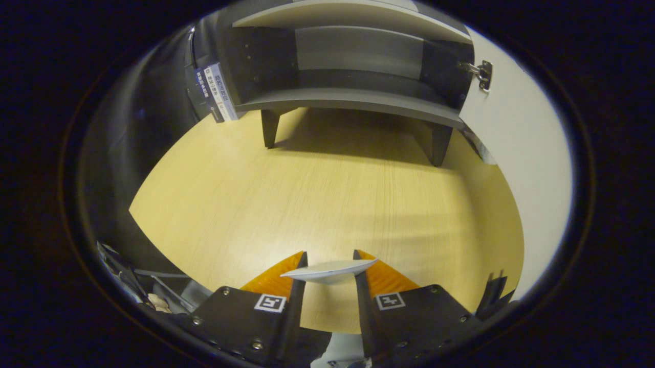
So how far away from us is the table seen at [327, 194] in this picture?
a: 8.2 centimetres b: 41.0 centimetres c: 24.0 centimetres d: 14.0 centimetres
c: 24.0 centimetres
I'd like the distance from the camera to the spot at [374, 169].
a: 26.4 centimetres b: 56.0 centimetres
a: 26.4 centimetres
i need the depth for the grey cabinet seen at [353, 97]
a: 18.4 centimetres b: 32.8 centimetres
a: 18.4 centimetres
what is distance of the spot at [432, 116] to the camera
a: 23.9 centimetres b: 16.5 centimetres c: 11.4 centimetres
b: 16.5 centimetres
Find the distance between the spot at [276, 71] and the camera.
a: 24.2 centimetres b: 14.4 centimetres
a: 24.2 centimetres
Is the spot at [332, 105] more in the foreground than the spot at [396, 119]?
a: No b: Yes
b: Yes
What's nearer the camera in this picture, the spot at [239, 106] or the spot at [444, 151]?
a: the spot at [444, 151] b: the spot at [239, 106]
b: the spot at [239, 106]
